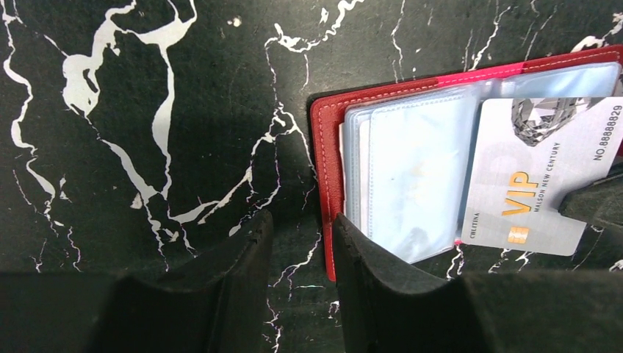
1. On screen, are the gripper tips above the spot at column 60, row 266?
yes
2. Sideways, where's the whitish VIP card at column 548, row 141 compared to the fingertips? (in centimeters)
11.0 cm right
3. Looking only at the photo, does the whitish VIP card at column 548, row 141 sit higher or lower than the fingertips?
higher
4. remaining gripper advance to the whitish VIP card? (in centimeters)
2.0 cm
